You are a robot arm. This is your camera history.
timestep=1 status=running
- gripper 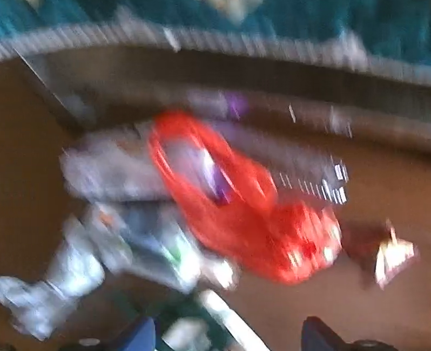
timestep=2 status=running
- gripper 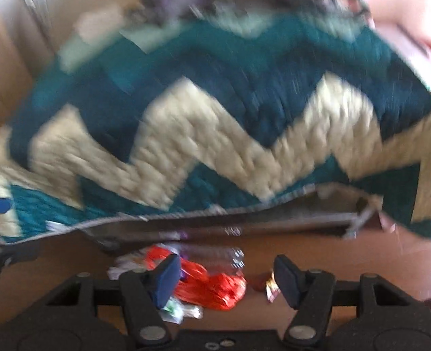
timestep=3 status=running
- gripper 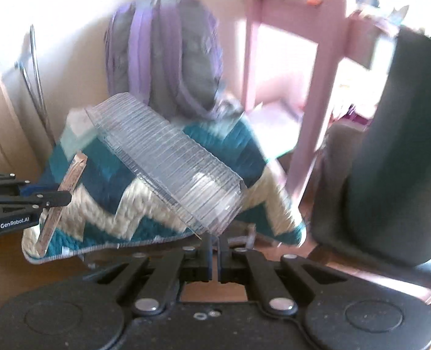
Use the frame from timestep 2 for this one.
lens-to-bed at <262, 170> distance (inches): 11.2
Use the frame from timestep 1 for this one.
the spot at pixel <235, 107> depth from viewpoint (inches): 15.3
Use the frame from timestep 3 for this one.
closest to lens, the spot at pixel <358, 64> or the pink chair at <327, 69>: spot at pixel <358, 64>
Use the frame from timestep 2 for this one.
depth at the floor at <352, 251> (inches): 19.2
